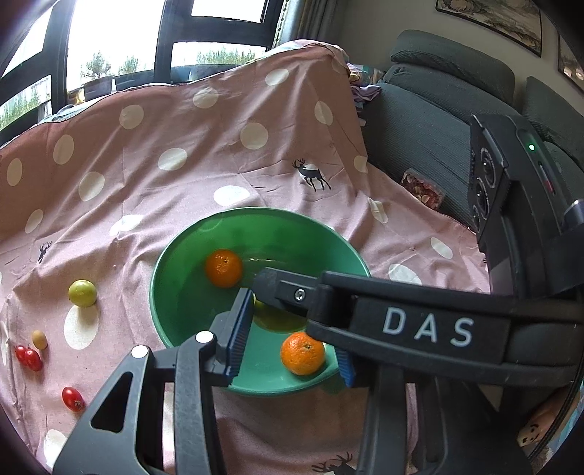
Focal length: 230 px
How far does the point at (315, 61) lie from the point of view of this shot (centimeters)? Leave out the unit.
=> 47.1
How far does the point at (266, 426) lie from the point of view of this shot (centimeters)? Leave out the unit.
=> 14.8
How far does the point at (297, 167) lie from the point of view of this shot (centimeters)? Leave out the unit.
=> 50.4
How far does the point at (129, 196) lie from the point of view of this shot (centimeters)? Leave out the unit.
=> 34.5
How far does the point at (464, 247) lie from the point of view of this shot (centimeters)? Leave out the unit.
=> 44.5
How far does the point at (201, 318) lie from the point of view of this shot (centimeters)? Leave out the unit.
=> 21.8
